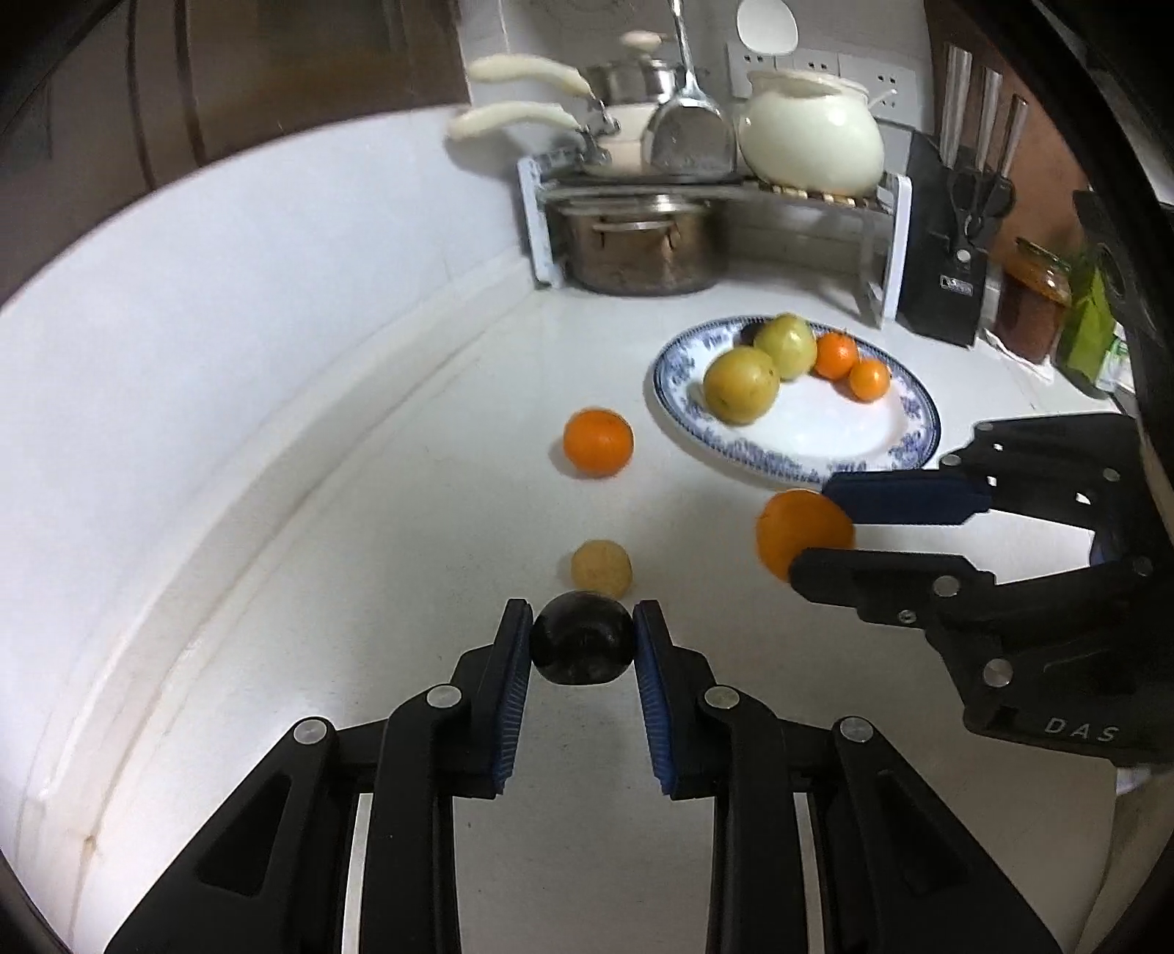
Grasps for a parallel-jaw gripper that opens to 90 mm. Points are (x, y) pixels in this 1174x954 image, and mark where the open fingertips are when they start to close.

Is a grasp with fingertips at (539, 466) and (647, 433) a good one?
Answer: Yes

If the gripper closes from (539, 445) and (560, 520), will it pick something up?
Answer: No

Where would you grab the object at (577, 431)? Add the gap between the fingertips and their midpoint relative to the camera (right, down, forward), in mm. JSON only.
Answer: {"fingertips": [[527, 470], [668, 443]], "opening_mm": 84, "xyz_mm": [9, -24, 260]}

